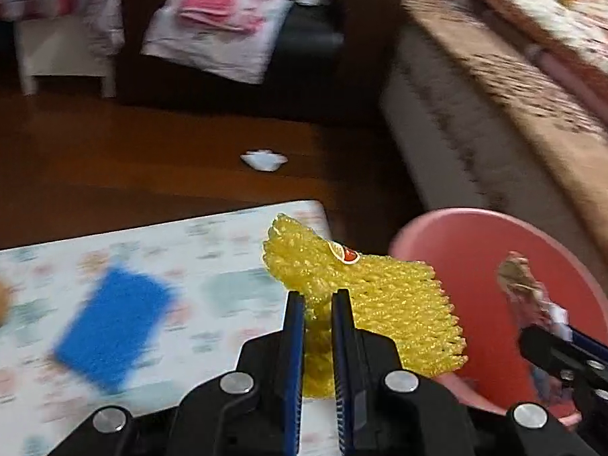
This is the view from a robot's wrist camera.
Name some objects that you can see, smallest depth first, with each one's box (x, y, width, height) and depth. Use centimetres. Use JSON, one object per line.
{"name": "blue sponge", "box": [54, 268, 118, 125], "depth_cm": 24.0}
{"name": "white crumpled tissue", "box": [241, 150, 47, 22], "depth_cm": 124.0}

